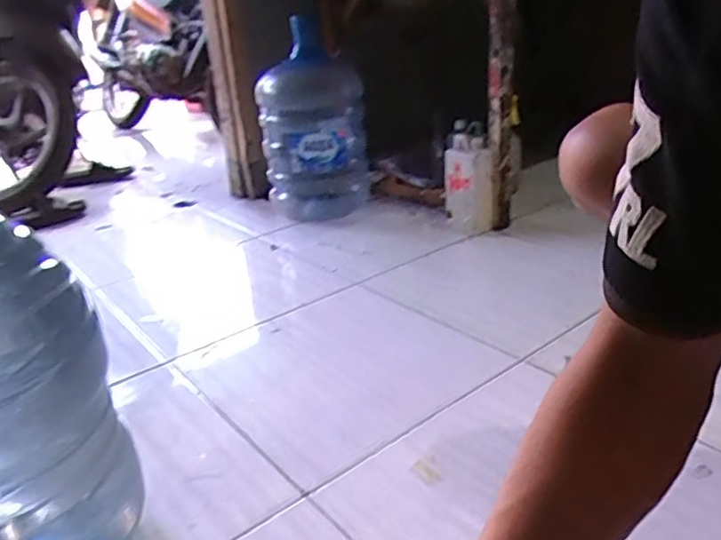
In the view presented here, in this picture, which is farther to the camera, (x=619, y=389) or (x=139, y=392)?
(x=139, y=392)

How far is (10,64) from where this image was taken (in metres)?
1.522

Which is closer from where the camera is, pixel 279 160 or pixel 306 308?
pixel 306 308

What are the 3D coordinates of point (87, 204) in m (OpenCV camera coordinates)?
(-0.741, -0.177, 1.623)

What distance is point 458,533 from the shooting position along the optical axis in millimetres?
618

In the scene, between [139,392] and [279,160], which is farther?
[279,160]

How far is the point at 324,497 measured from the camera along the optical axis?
26.60 inches

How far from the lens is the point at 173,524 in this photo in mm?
652

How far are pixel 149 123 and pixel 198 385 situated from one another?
73.71 inches

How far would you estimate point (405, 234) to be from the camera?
132.9 centimetres

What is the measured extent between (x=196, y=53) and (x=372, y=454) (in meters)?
1.851

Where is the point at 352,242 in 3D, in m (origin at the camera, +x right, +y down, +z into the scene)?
(-0.018, -0.062, 1.326)

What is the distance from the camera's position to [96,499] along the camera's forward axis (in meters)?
0.543

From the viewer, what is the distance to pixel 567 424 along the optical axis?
35.9cm

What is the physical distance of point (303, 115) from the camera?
1.340 meters

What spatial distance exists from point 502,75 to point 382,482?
85.9 cm

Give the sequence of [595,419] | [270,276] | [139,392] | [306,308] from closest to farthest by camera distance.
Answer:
[595,419] → [139,392] → [306,308] → [270,276]

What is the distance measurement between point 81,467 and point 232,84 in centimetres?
119.3

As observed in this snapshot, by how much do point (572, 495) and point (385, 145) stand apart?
1.307 metres

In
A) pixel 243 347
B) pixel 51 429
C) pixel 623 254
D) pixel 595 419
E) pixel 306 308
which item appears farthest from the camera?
pixel 306 308

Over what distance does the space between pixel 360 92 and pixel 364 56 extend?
0.364ft

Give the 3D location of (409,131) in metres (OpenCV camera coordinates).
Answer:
(0.138, -0.390, 1.688)

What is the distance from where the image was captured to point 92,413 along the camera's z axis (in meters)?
0.533
